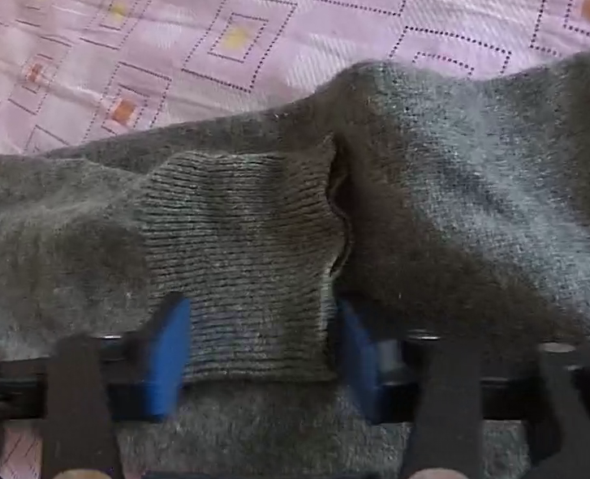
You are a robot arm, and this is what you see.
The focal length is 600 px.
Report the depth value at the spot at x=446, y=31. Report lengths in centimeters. ~17.5cm
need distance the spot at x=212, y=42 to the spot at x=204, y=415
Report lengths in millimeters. ~136mm
